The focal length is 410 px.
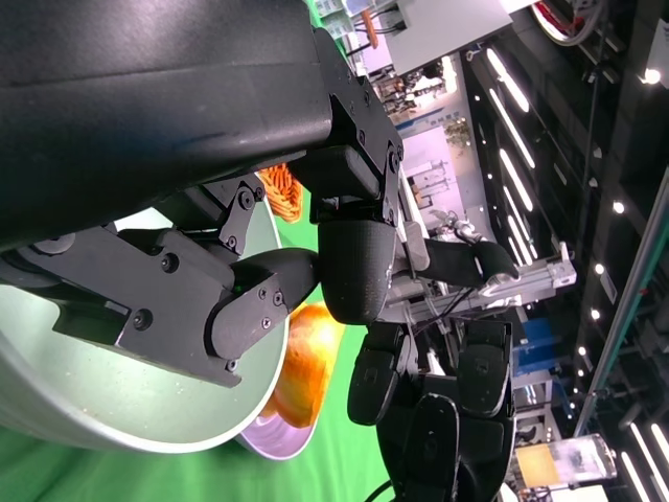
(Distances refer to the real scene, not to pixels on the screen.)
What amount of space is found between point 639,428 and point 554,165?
350.2cm

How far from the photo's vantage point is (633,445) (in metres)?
5.162

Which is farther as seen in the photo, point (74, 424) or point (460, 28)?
point (460, 28)

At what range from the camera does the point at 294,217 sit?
353 mm

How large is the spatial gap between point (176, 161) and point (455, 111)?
5512 millimetres

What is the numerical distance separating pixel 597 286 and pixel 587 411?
173.1 cm

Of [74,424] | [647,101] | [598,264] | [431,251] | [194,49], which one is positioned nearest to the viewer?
[194,49]

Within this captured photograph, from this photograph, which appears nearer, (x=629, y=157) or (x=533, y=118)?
(x=629, y=157)

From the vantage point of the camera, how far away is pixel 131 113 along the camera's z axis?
7.2cm

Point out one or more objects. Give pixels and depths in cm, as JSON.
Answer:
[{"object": "bread", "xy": [304, 361], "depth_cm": 31.9}]

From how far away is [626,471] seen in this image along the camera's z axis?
509.7 cm

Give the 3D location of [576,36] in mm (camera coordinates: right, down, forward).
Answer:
(2465, -2275, 4245)

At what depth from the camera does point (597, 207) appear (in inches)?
192.57

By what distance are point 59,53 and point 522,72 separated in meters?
5.920

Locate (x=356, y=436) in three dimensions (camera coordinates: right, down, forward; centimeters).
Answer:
(2.1, 26.0, 57.6)

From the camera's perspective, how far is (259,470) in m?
0.345

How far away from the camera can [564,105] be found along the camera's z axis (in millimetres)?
4668

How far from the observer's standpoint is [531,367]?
559.7 centimetres
